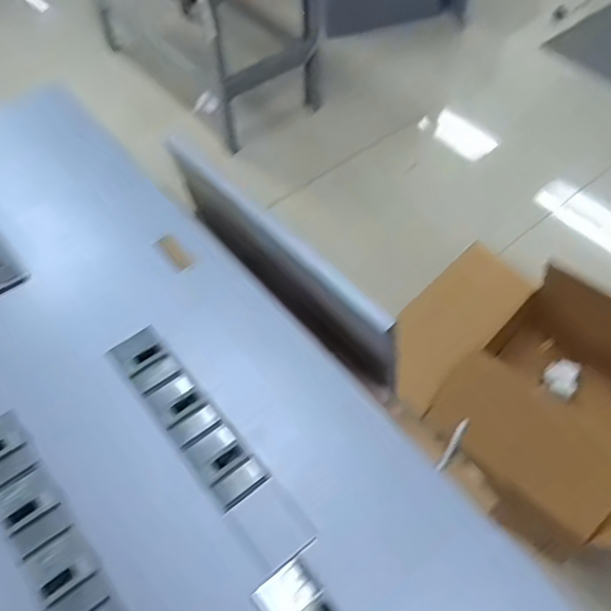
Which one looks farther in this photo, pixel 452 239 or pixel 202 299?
pixel 452 239

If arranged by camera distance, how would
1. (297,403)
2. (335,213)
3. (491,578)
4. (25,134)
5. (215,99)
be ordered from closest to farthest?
(491,578)
(297,403)
(25,134)
(215,99)
(335,213)

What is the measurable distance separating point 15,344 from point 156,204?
25.4cm

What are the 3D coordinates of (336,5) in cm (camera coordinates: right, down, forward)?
(11.6, -111.8, 228.6)

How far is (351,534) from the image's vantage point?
0.546 m

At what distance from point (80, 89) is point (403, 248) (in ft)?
4.824

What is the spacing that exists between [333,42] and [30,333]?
1.894 meters

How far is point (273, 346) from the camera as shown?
64.7cm

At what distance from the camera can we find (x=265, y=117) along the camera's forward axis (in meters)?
2.214

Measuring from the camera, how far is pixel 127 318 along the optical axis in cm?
69.9

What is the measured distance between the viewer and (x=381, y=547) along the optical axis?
0.541 m

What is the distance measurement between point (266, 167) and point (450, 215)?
30.66 inches

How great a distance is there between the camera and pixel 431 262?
8.121ft

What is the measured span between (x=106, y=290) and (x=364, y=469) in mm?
373

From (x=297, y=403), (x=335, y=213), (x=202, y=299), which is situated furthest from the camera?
(x=335, y=213)

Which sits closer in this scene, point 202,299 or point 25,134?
point 202,299

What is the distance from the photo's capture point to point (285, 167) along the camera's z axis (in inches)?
88.58

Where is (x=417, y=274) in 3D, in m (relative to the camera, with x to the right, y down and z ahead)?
(0.449, -0.125, 2.467)

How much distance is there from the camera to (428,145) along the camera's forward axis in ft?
7.858

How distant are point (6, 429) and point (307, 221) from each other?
1.645 metres

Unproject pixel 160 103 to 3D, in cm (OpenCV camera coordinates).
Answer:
(-55.6, -77.4, 234.4)

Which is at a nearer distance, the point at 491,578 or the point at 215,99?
the point at 491,578

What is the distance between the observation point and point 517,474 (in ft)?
3.921
